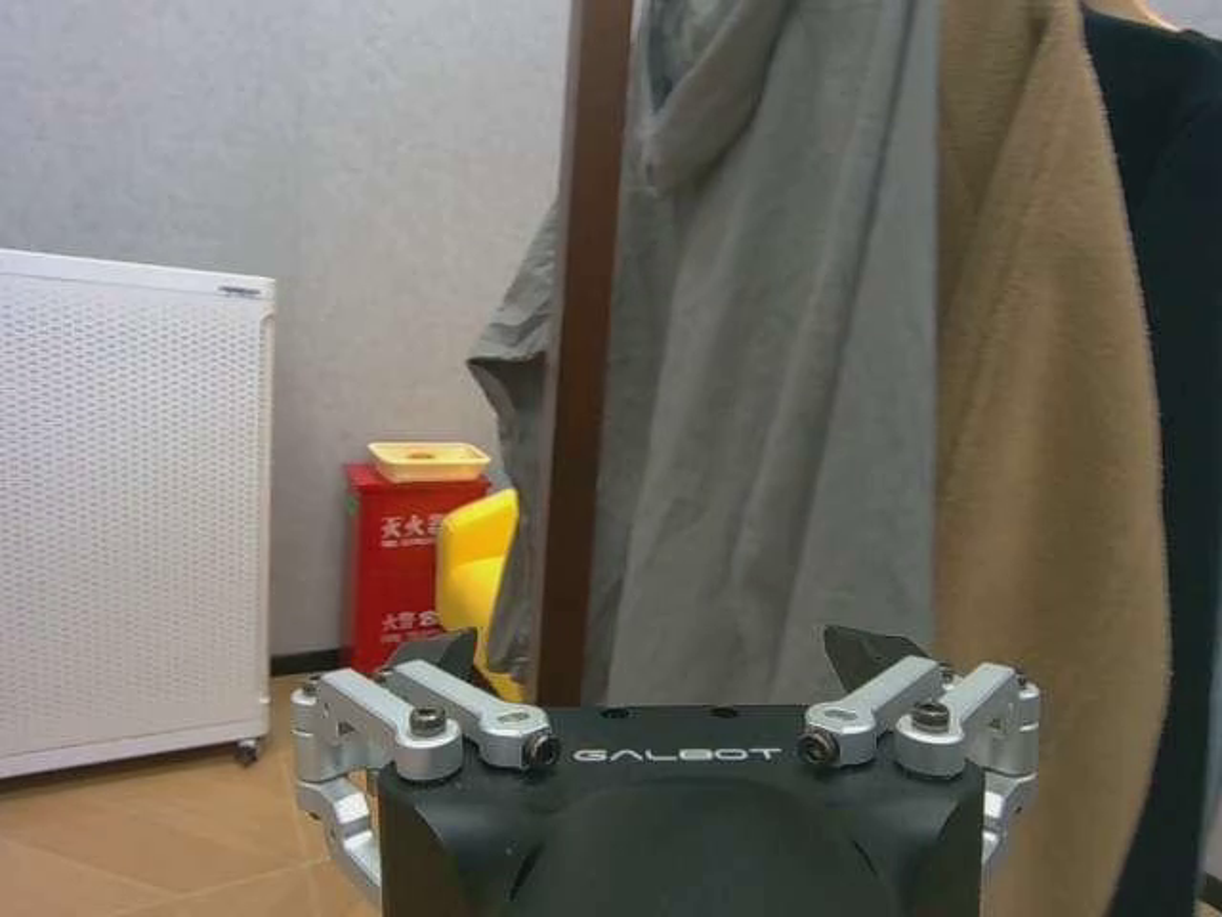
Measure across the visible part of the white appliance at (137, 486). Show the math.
Actual size ≈ 94.1 cm
Edge pixels: (137, 266), (137, 753)
Apparent size = 753 - 266 = 487 px
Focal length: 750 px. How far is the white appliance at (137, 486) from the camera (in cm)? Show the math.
Distance = focal length * actual size / apparent size = 750 * 94.1 / 487 = 144.9 cm
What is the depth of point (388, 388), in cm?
197.5
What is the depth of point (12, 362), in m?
1.278
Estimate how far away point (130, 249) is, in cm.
163.2
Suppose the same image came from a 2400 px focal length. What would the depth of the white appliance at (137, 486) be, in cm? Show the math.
Distance = focal length * actual size / apparent size = 2400 * 94.1 / 487 = 463.7 cm
